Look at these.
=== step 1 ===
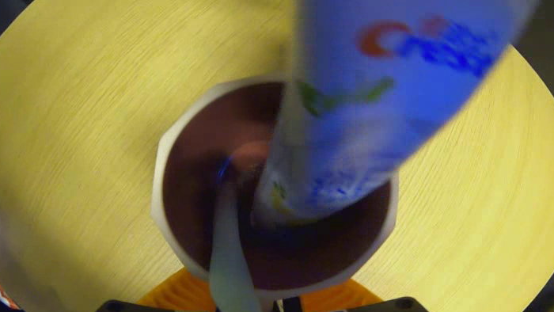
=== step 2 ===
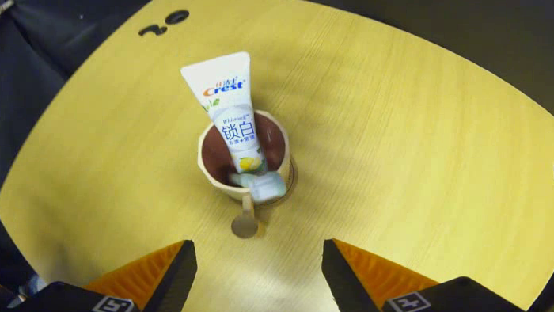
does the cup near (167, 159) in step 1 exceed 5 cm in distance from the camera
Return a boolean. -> True
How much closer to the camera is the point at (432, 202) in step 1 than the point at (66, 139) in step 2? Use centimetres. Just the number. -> 17.0
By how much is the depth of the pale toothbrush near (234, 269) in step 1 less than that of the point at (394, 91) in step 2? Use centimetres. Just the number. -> 25.8
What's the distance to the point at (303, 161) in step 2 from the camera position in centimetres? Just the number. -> 31.2
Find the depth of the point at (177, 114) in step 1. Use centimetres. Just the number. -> 18.6
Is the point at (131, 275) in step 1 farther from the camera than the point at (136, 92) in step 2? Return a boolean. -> False
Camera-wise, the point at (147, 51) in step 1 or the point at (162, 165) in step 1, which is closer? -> point at (162, 165) in step 1
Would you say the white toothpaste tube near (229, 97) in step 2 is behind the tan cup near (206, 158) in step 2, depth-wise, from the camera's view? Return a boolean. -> False
